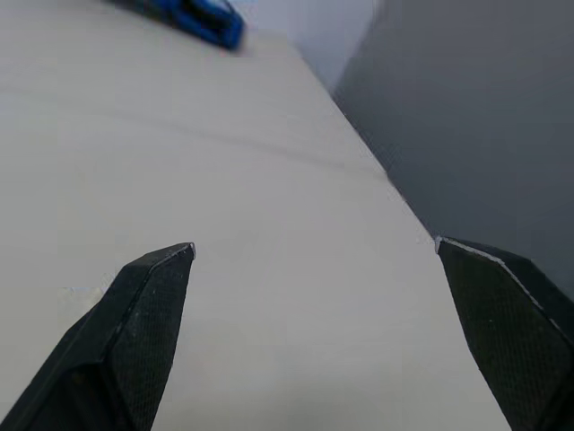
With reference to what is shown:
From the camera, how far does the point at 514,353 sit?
2.71 inches

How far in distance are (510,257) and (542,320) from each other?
0.015 metres

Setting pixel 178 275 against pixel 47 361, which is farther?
pixel 178 275

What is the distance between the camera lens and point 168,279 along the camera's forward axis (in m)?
0.084

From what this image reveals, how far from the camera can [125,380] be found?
6.2 cm

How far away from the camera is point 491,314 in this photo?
7.7 cm

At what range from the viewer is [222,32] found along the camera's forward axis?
51.5 cm

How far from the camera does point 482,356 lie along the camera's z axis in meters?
0.078

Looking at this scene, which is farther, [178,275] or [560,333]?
[178,275]

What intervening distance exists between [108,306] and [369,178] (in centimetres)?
32.5

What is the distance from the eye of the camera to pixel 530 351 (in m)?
0.065

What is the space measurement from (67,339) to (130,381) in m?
0.013

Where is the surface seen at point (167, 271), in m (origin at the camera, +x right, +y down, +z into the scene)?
(-0.028, 0.013, 0.083)

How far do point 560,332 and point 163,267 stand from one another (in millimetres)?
79

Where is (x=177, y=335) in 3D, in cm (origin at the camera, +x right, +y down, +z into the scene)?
(-2.8, 3.0, 8.8)

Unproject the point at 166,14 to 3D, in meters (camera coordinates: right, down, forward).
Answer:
(-0.173, -0.286, 0.500)

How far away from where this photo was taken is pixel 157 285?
77 millimetres

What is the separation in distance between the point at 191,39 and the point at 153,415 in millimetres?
508

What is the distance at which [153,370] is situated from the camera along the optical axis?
0.238 feet
